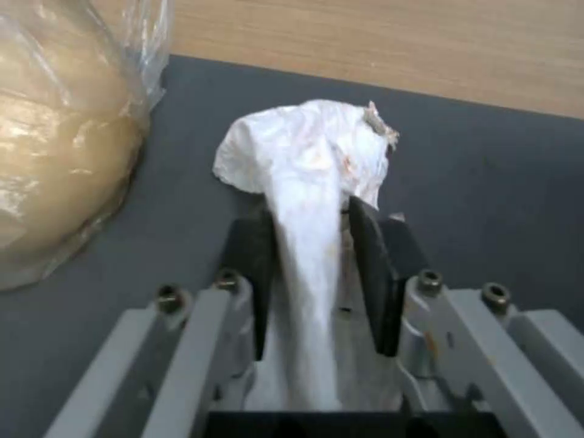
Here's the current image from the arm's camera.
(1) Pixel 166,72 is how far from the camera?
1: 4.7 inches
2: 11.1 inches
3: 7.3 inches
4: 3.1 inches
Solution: 3: 7.3 inches
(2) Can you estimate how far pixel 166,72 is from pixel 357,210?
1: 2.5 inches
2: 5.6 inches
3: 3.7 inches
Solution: 2: 5.6 inches
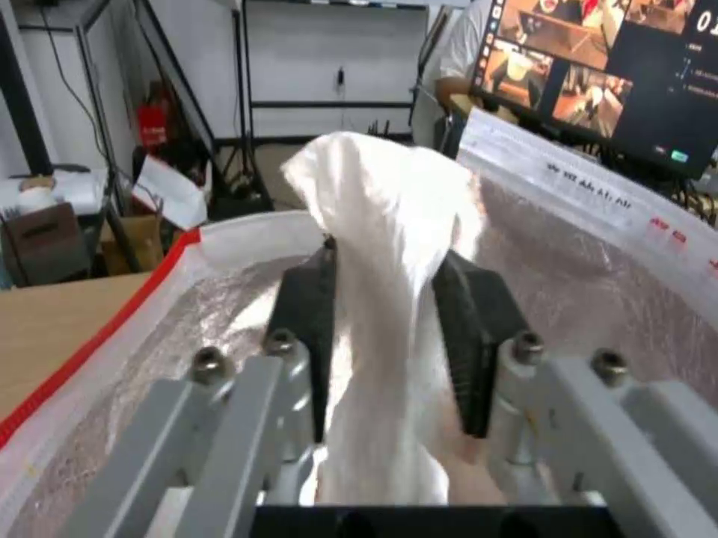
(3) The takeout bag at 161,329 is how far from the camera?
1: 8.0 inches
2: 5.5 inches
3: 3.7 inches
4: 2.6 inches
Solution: 1: 8.0 inches
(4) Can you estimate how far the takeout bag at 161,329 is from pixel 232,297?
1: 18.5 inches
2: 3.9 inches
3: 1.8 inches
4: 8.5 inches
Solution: 3: 1.8 inches
